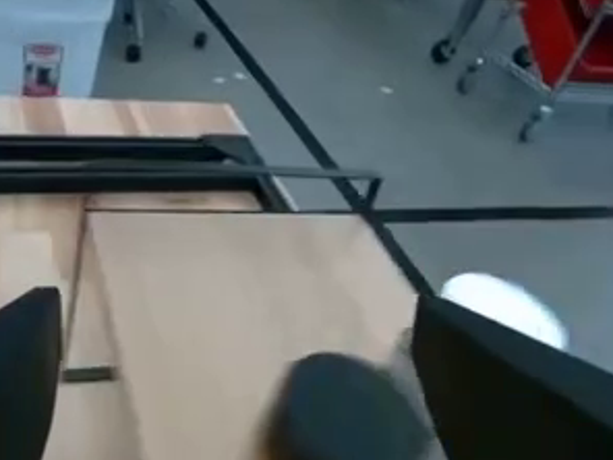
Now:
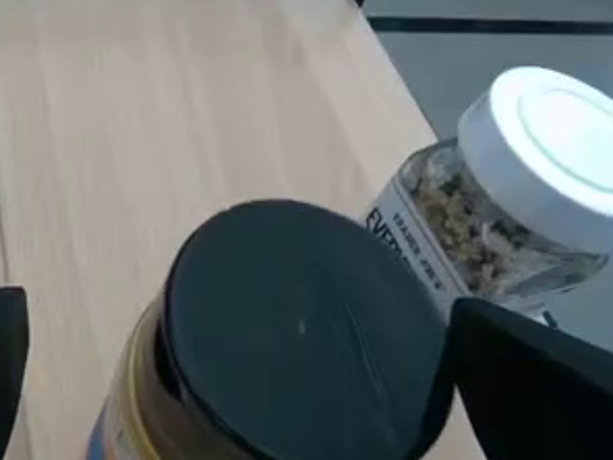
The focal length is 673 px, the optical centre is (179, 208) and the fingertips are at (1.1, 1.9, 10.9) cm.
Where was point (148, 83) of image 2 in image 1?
[218, 286]
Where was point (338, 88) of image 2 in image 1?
[354, 282]
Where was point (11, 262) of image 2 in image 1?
[140, 419]
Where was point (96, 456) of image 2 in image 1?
out of view
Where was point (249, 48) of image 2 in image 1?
[287, 255]
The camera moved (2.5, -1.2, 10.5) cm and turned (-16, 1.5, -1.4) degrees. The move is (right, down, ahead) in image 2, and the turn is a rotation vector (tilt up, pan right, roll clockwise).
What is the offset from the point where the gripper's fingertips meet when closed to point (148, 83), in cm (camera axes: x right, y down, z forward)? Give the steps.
Same point in image 1: (218, 286)
Lens distortion: small
Corrected for the turn = (218, 286) rotated by (16, -1.5, 1.4) degrees = (201, 97)
Disparity in x = 201 - 148 = 53 px
Pixels from centre = 201 - 179 = 22 px
Depth = (focal length * move right - pixels from centre * move ahead) / disparity = (673 * 2.5 - 22 * 10.5) / 53 = (1682.5 - 231) / 53 = 1451.5 / 53 = 27.4 cm
Right of the camera = (x - centre x) * depth / focal length = (148 - 179) * 27.4 / 673 = -1.3 cm
Down from the camera = (y - centre y) * depth / focal length = (83 - 208) * 27.4 / 673 = -5.1 cm
Offset = (right, down, depth) - fingertips = (-1.3, -5.1, 27.4) - (1.1, 1.9, 10.9) = (-2.4, -7.0, 16.5) cm
Between the fingers? no
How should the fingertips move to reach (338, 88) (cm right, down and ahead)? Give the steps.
Same point in image 1: (354, 282)
Lens distortion: small, but there's too little parallax to triangulate reliably
Depth: about 30.9 cm
Right of the camera = (x - centre x) * depth / focal length = (338 - 179) * 30.9 / 673 = 7.3 cm
Down from the camera = (y - centre y) * depth / focal length = (88 - 208) * 30.9 / 673 = -5.5 cm
Offset = (right, down, depth) - fingertips = (7.3, -5.5, 30.9) - (1.1, 1.9, 10.9) = (6.2, -7.4, 20.0) cm
Between the fingers? no
